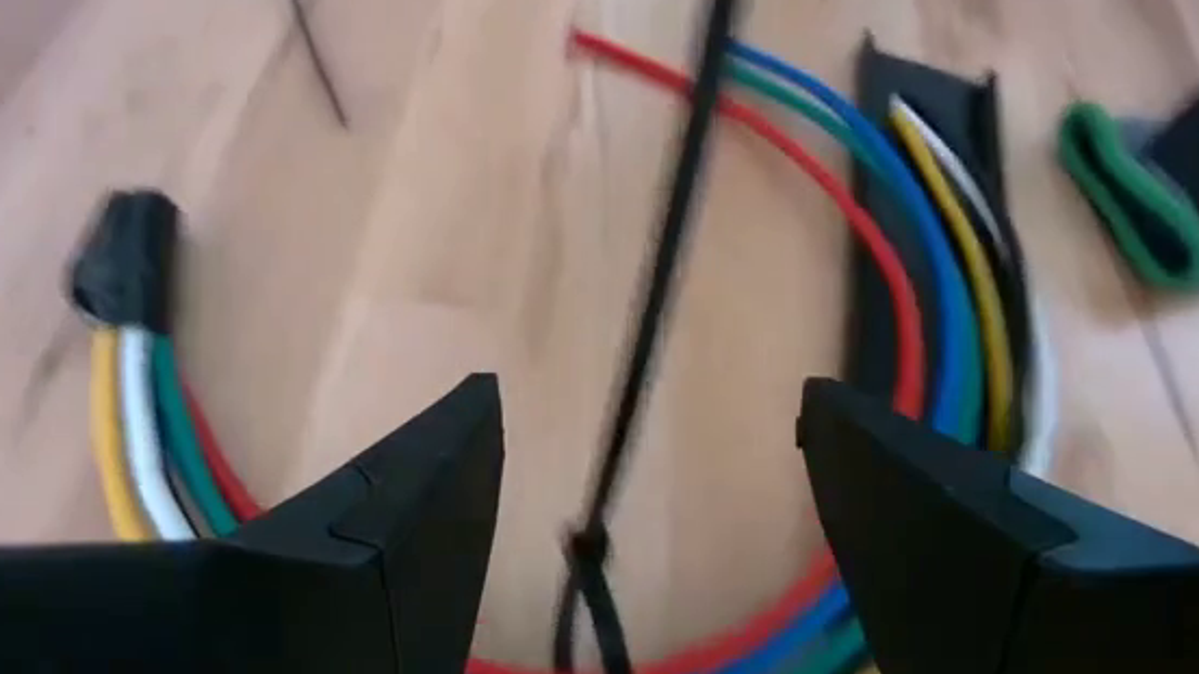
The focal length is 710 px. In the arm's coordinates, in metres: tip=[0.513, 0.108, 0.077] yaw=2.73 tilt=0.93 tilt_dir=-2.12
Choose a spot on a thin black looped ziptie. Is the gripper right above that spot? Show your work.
Thin black looped ziptie: pixel (586, 549)
Spot straight below the gripper: (594, 521)
Gap right in the image ≈ -0.002 m
Gap up in the image ≈ -0.006 m
Image right, in the arm's axes = (cos(yaw), sin(yaw)) = (cos(2.73), sin(2.73)) = (-0.916, 0.400)
Image up, in the arm's axes = (-sin(yaw), cos(yaw)) = (-0.400, -0.916)
Move = gap right × image right + gap up × image up = -0.002 × (-0.916, 0.400) + (-0.006) × (-0.400, -0.916) = (0.004, 0.005) m
Goal = tip + move = (0.513, 0.108) + (0.004, 0.005) = (0.517, 0.113) m
Length of the move = √(0.004² + 0.005²) = 0.006 m
Lined up (within 0.02 m)? 0.006 < 0.02, so yes
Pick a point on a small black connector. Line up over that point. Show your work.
Small black connector: pixel (124, 263)
Spot straight below the gripper: (594, 521)
Gap right in the image ≈ -0.111 m
Gap up in the image ≈ 0.047 m
Image right, in the arm's axes = (cos(yaw), sin(yaw)) = (cos(2.73), sin(2.73)) = (-0.916, 0.400)
Image up, in the arm's axes = (-sin(yaw), cos(yaw)) = (-0.400, -0.916)
Move = gap right × image right + gap up × image up = -0.111 × (-0.916, 0.400) + 0.047 × (-0.400, -0.916) = (0.083, -0.087) m
Goal = tip + move = (0.513, 0.108) + (0.083, -0.087) = (0.596, 0.021) m
Length of the move = √(0.083² + (-0.087)²) = 0.120 m
Lined up already (within 0.02 m)? 0.120 ≥ 0.02, so no
